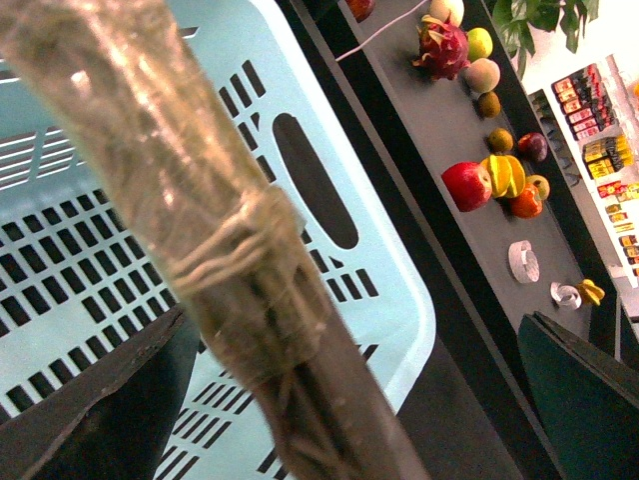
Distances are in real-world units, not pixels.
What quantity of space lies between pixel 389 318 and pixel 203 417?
6.28 inches

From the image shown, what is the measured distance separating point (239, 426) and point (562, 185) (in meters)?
1.274

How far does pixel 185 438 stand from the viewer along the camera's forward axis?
0.285 metres

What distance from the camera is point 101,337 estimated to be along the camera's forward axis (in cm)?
31.1

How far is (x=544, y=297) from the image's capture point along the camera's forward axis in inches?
41.00

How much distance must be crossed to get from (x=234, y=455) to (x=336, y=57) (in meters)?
0.547

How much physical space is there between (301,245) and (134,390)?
1.59 inches

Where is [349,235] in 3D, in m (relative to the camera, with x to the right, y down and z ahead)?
(0.023, -0.007, 0.300)

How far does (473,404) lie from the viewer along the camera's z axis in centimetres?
66.6

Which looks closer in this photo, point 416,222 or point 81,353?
point 81,353

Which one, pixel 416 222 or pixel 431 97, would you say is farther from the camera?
pixel 431 97

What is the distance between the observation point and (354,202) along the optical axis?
27.4 centimetres

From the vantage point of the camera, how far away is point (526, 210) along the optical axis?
99.2 cm

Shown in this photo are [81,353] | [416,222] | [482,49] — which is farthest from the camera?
[482,49]

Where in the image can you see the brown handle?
[231,251]

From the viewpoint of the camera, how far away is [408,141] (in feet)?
2.032

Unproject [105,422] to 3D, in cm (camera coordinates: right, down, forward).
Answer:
(-3.4, 2.8, 6.2)

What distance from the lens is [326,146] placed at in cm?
26.7
